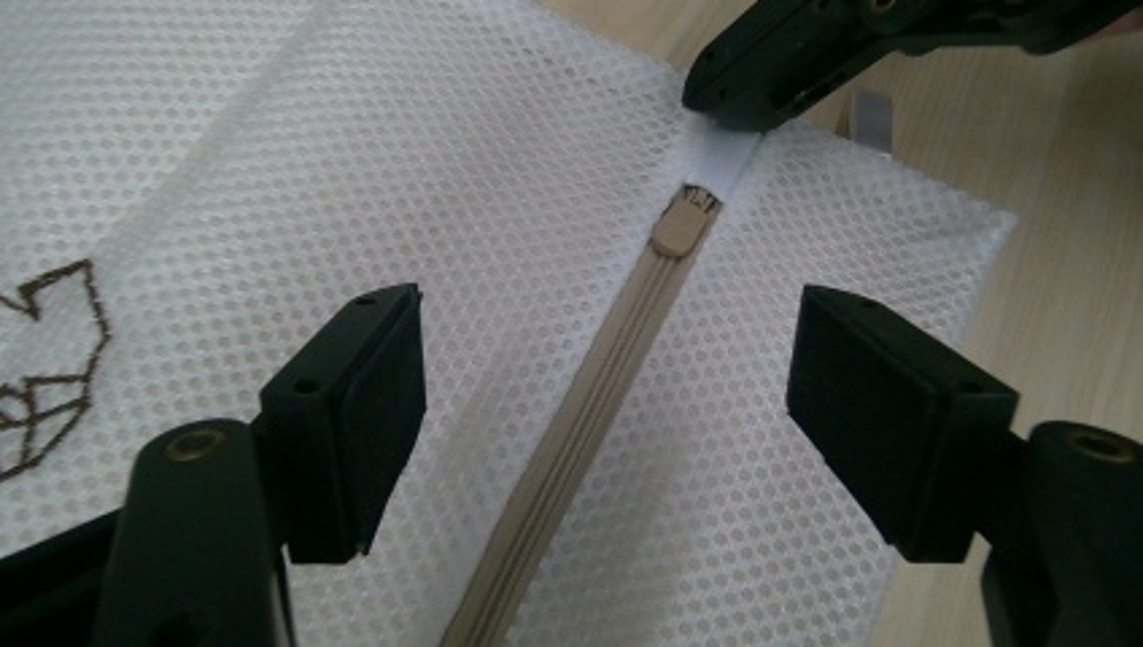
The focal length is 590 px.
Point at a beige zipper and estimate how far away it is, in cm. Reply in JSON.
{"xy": [589, 408], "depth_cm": 14.0}
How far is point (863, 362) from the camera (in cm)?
8.2
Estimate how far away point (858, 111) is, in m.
0.177
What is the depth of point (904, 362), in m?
0.075
